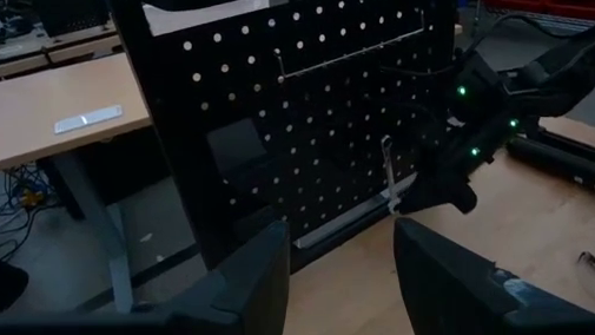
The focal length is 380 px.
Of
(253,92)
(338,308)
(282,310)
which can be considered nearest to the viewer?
(282,310)

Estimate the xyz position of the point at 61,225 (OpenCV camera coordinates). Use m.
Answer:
(-1.224, 0.304, 1.991)

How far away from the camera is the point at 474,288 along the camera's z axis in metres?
0.066

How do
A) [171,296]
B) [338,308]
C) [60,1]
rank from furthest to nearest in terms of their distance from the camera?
[60,1]
[171,296]
[338,308]

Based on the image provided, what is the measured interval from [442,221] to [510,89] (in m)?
0.246

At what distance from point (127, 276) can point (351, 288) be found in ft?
4.338

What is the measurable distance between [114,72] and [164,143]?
1244 mm

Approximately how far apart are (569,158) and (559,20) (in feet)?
10.385

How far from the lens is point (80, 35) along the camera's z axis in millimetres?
2076

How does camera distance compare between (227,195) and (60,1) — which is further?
(60,1)

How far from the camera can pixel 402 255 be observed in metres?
0.100

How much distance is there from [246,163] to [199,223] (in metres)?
0.093

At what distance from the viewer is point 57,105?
4.108 ft

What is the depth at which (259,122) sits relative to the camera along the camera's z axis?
0.455 m

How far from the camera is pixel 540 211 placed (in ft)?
1.999

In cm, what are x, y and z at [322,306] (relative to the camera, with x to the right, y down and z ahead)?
(3.4, 19.0, 51.7)

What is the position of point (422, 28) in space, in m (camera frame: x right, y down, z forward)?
(0.177, -0.197, 0.538)

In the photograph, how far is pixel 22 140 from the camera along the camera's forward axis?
3.489 ft

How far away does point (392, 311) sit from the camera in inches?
19.48

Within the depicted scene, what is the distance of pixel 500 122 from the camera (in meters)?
0.476

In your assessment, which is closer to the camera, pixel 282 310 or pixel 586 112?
pixel 282 310

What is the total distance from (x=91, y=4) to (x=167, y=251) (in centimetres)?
151.3

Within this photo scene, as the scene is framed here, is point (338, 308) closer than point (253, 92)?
No
